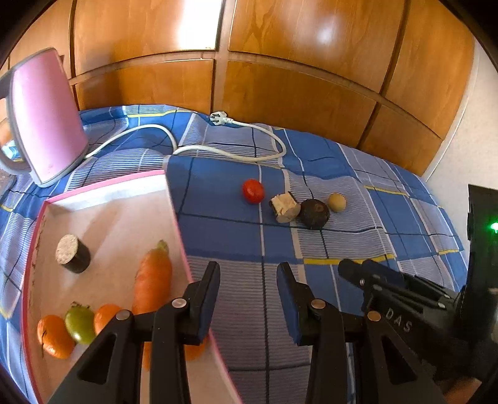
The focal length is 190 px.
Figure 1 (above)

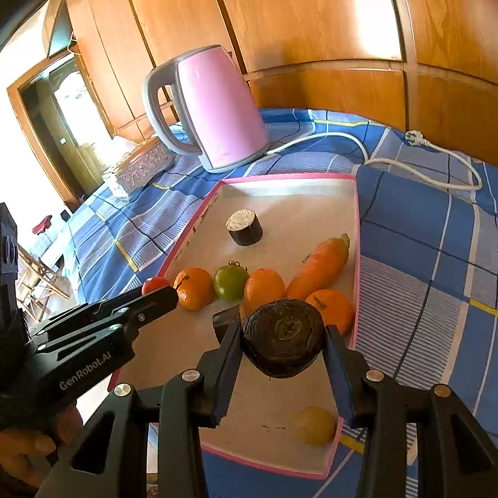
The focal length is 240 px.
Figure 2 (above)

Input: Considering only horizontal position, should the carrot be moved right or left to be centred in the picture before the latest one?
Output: right
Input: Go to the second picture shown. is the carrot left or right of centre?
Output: right
